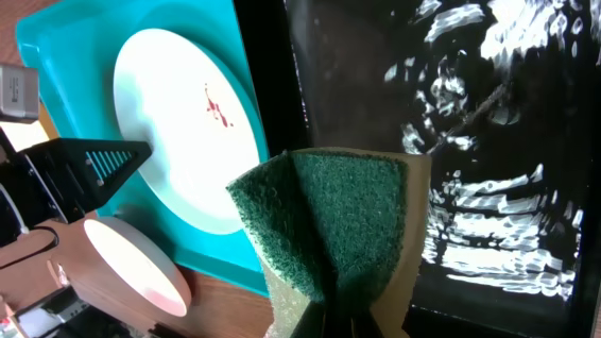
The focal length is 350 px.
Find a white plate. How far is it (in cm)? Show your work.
Pixel: (181, 112)
Opposite edges: (143, 31), (231, 232)
Size in the image = √((231 - 143)² + (232 - 31)²) = 219 px
Actual size ≈ 19.9 cm
Depth = focal length · actual size / size in the image = 350 · 19.9 / 219 = 31.8 cm
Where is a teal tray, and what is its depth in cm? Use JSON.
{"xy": [71, 36], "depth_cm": 37.2}
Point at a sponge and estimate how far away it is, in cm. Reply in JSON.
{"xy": [331, 202], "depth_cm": 9.6}
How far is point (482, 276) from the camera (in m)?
0.230
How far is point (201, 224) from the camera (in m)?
0.378
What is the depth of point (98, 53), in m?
0.359
